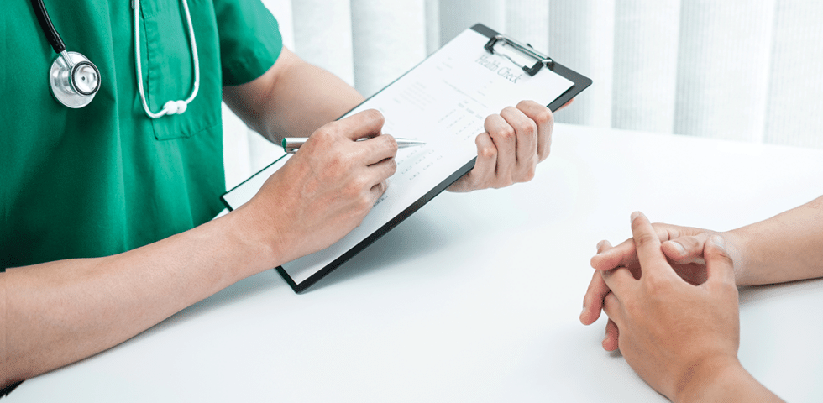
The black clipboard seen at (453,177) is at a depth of 695 mm.
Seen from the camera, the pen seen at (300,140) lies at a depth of 717 mm.
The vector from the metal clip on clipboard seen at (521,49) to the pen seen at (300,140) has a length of 227 mm.
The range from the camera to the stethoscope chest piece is 663 mm.
